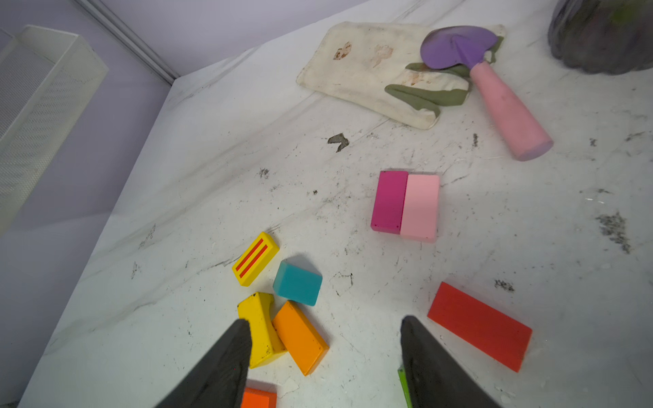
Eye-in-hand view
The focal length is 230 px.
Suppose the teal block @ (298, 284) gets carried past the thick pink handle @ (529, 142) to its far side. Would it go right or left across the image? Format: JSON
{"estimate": "right"}
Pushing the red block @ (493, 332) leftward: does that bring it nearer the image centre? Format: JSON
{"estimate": "yes"}
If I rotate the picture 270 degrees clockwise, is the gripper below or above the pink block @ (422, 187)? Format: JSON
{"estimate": "below"}
